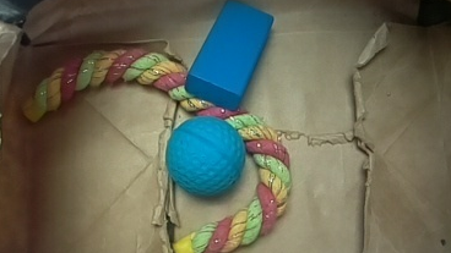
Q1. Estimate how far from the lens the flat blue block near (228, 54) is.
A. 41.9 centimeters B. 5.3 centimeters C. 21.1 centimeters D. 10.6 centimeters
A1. C.

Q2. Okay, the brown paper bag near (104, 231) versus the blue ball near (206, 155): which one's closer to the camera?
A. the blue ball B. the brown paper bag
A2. A.

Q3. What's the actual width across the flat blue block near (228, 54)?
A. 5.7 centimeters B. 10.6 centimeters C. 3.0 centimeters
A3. C.

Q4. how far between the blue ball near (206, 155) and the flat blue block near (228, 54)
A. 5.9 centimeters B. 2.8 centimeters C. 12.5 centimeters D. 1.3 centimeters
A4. A.

